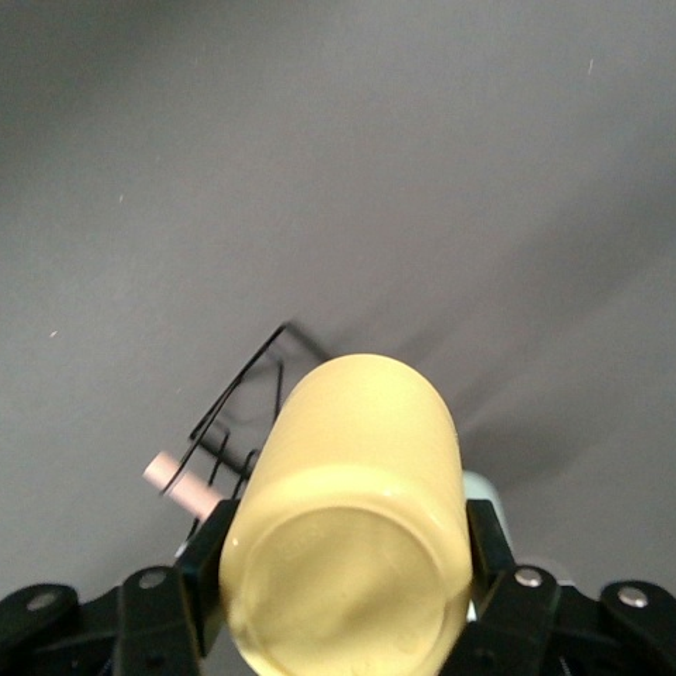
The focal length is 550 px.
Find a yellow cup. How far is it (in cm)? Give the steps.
Position in the image: (345, 573)
Opposite edges: (235, 515), (465, 515)
Size in pixels = 465 − 235 = 230 px
True size ≈ 5.3 cm
Distance from the camera = focal length × true size / size in pixels = 550 × 5.3 / 230 = 12.7 cm
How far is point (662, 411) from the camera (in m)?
0.488
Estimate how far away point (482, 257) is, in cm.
44.8
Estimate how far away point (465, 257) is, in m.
0.447
